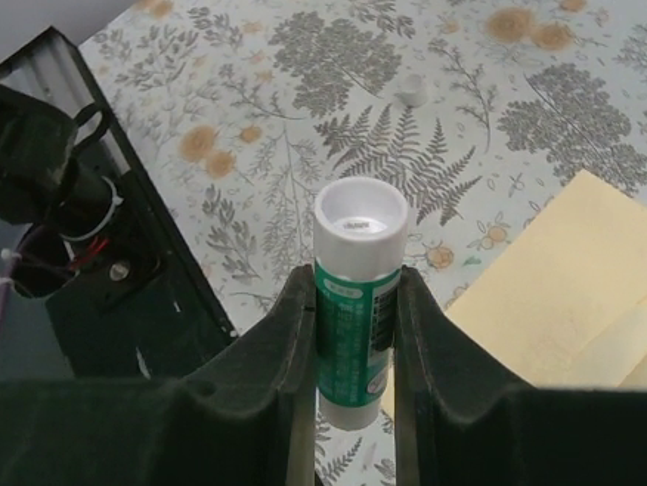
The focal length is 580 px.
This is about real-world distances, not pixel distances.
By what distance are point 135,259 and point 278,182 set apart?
0.465 feet

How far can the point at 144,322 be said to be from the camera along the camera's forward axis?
492mm

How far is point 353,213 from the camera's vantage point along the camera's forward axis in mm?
117

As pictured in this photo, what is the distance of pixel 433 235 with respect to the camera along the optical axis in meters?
0.43

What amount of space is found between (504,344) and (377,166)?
0.577ft

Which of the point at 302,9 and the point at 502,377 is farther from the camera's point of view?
the point at 302,9

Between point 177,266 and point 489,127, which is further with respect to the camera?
point 177,266

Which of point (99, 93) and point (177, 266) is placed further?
point (99, 93)

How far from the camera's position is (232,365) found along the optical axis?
84mm

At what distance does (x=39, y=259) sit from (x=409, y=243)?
35.9 centimetres

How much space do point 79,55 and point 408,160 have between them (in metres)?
0.45

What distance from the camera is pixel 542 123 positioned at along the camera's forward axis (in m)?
0.43

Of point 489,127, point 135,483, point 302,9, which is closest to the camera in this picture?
point 135,483

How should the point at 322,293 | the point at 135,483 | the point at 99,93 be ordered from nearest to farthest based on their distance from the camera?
1. the point at 135,483
2. the point at 322,293
3. the point at 99,93

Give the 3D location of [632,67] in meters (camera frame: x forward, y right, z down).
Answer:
(0.420, 0.238, -0.135)

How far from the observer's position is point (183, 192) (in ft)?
1.75

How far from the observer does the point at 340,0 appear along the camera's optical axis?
0.57 metres

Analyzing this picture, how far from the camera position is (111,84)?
0.64 metres

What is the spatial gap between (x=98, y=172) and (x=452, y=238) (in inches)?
14.24

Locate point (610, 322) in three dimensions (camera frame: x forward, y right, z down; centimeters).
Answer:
(35.6, 18.1, 5.0)

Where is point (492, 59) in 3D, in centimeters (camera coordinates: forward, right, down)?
(47.0, 14.2, -15.4)

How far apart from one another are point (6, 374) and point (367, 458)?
0.34m

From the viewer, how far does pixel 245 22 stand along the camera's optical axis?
1.981ft
